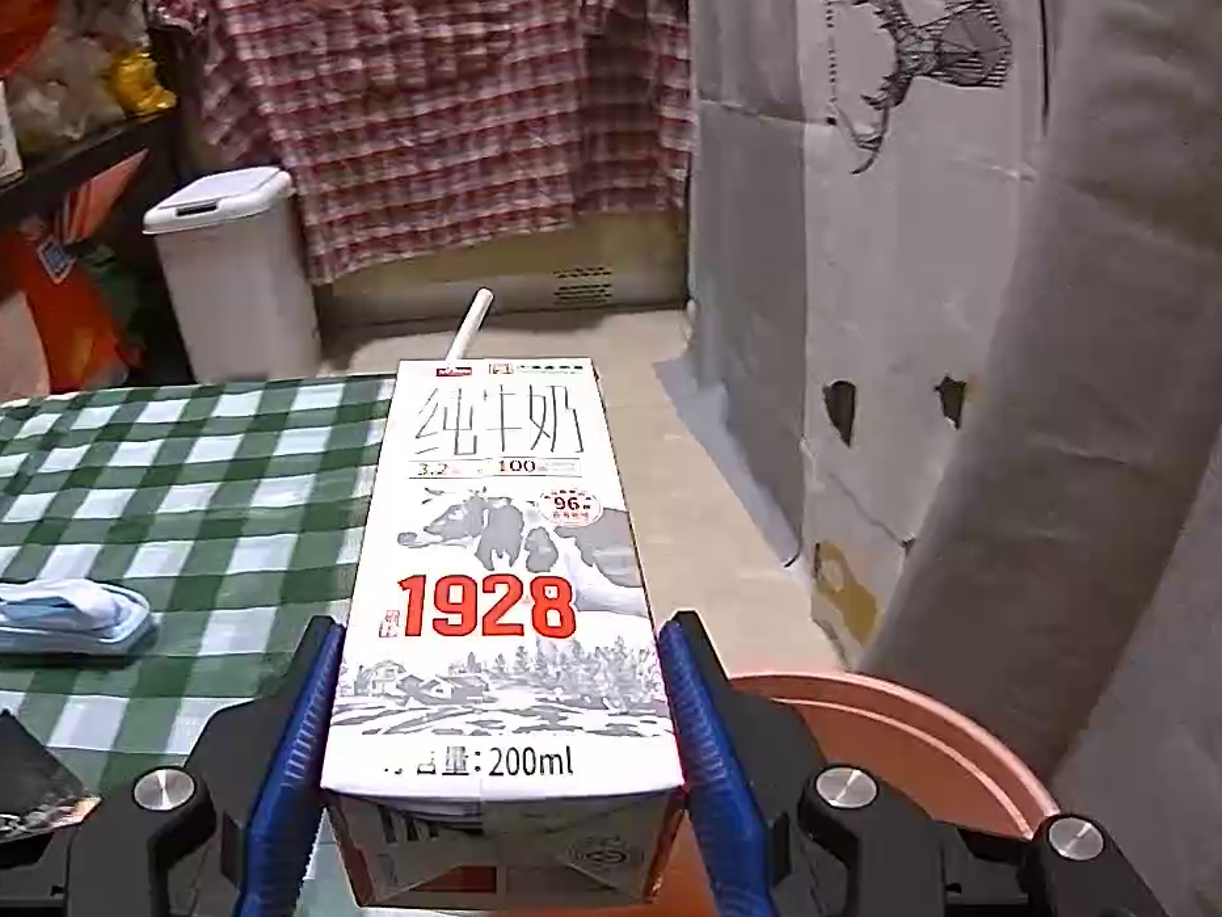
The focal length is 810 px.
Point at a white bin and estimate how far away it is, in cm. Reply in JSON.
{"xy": [223, 235], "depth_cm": 104.3}
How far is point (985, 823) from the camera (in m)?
0.283
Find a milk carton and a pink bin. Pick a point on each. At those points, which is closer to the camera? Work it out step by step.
Milk carton: at (500, 762), depth: about 9.0 cm
Pink bin: at (907, 739), depth: about 32.0 cm
Comparison: 9.0 < 32.0
Closer to the camera: milk carton
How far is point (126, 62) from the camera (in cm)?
107.2
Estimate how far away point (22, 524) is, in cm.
44.2
